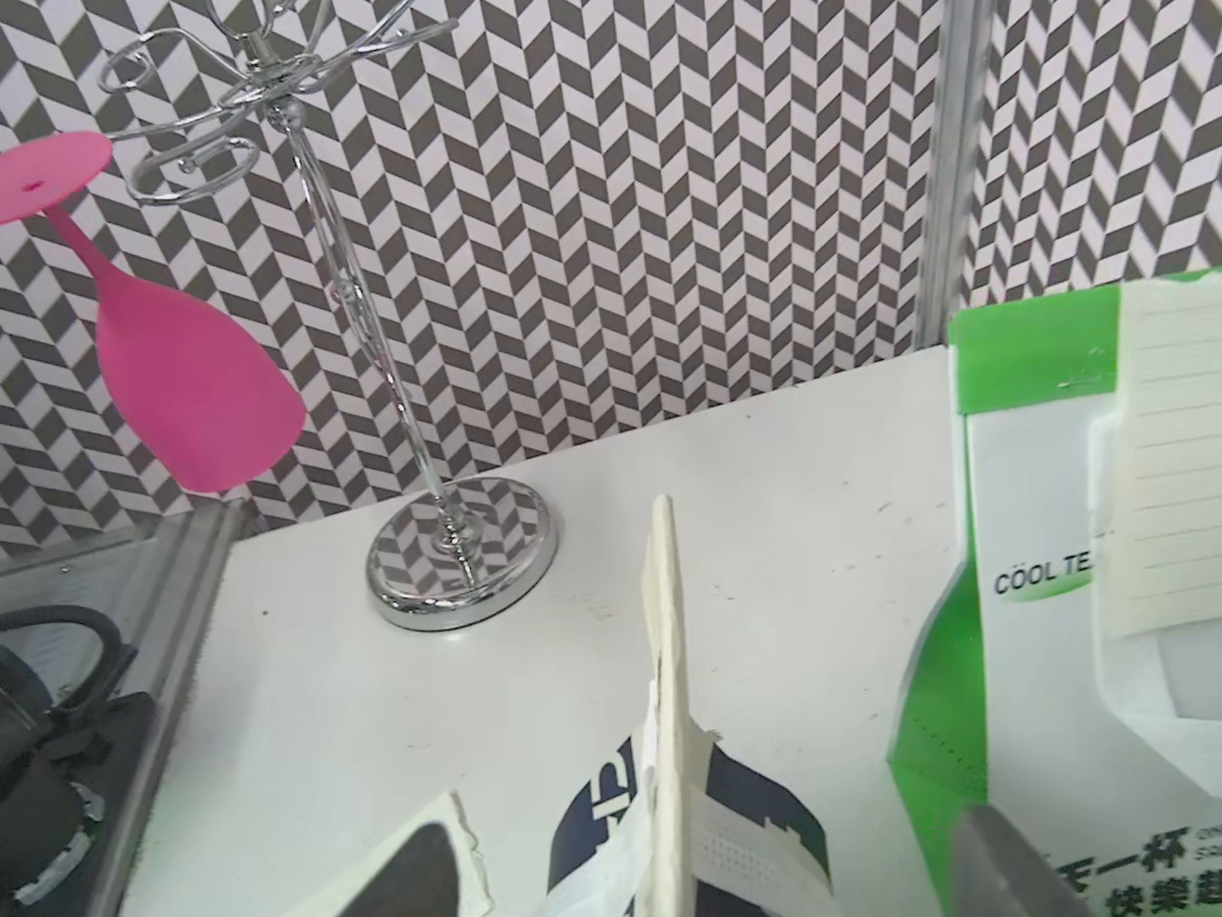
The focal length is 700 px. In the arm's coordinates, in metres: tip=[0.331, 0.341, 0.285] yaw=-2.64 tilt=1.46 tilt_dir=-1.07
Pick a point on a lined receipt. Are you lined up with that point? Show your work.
Lined receipt: pixel (1201, 454)
Spot straight below the gripper: below the image
Error right in the image: about 0.168 m
Error up in the image: about 0.135 m
Image right, in the arm's axes = (cos(yaw), sin(yaw)) = (cos(-2.64), sin(-2.64)) = (-0.877, -0.481)
Image up, in the arm's axes = (-sin(yaw), cos(yaw)) = (0.481, -0.877)
Move = error right * image right + error up * image up = 0.168 * (-0.877, -0.481) + 0.135 * (0.481, -0.877) = (-0.082, -0.199) m
Goal = tip + move = (0.331, 0.341) + (-0.082, -0.199) = (0.249, 0.142) m
Distance to move = sqrt((-0.082)^2 + (-0.199)^2) = 0.215 m
Lined up (within 0.02 m)? 0.215 >= 0.02, so no
